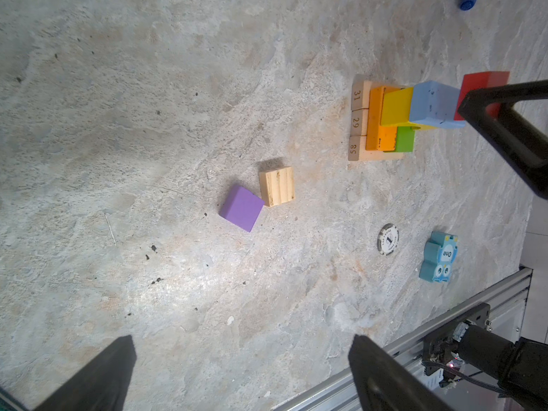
> Report the yellow bar at <396, 105>'s offset above or below the gripper's aim line in the gripper's own frame. (Unit: metres) Round it. Use signs: + is down.
-0.07
> Quick one: fingertip distance to the blue block at <435, 107>? (Unit: metres) Round it.
0.24
> What is the projected distance from the fingertips to the yellow bar at <396, 105> along the approach direction? (Unit: metres) Round it.
0.18
> is the yellow bar at <396, 105> left of the jaws
(Y/N)
N.
